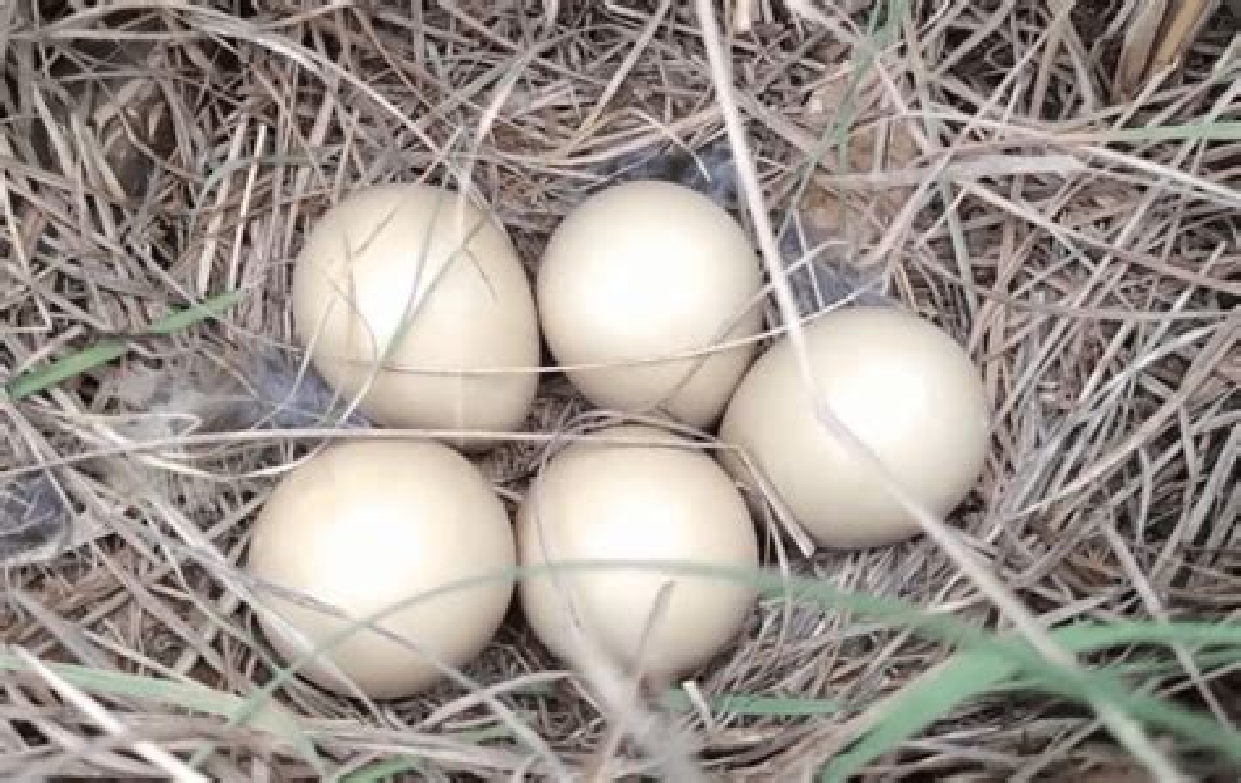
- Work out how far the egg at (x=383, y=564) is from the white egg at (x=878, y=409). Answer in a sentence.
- The distance separating the egg at (x=383, y=564) and the white egg at (x=878, y=409) is roughly 7.2 centimeters.
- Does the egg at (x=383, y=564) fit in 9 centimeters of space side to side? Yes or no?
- yes
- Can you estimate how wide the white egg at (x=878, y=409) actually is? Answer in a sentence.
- The white egg at (x=878, y=409) has a width of 3.3 centimeters.
